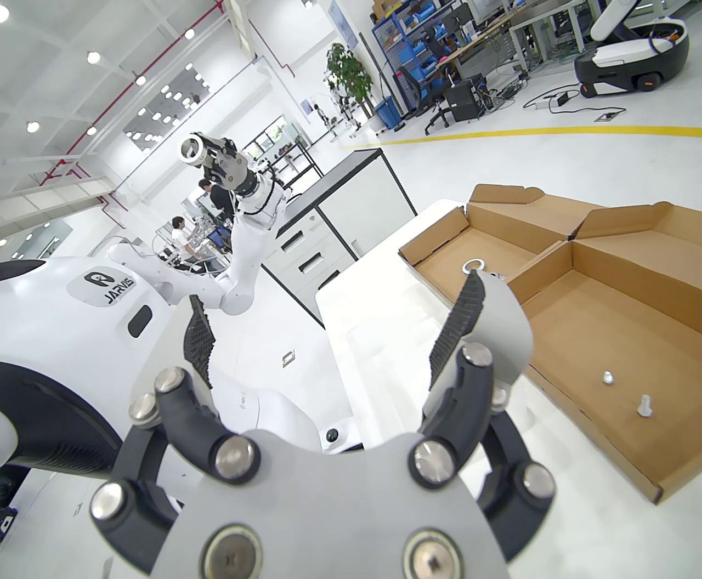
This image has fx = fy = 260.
3D dist the spot at pixel (x=105, y=223) to the spot at pixel (x=116, y=49): 337 cm
3D dist the spot at pixel (x=256, y=195) to the spot at pixel (x=495, y=134): 307 cm
3D dist the spot at pixel (x=575, y=86) to the spot at pixel (x=81, y=100): 687 cm
more remote of the spot at pixel (x=105, y=223) and the spot at pixel (x=575, y=86): the spot at pixel (x=105, y=223)
camera depth of the spot at pixel (x=256, y=195): 59 cm
closest to lens, the spot at pixel (x=481, y=45) or the spot at pixel (x=116, y=49): the spot at pixel (x=481, y=45)
